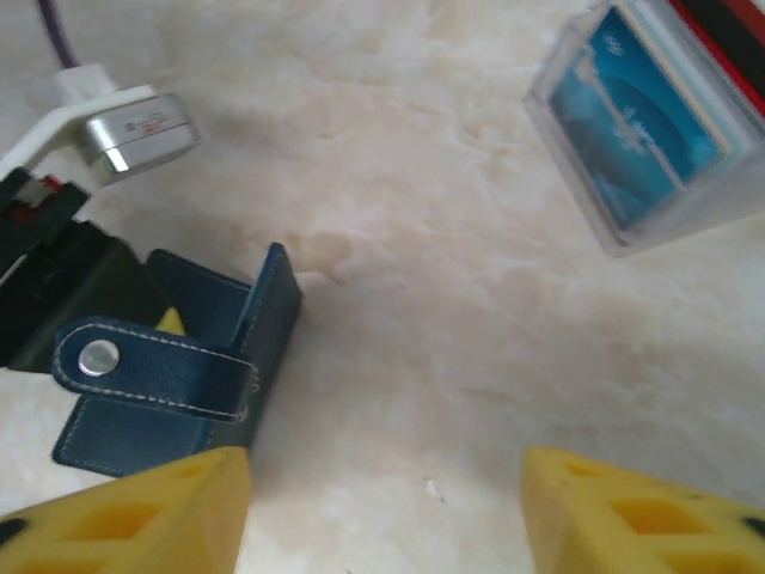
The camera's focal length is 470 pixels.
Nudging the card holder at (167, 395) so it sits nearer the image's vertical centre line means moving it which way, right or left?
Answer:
right
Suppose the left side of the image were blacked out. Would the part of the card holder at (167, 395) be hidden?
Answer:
yes
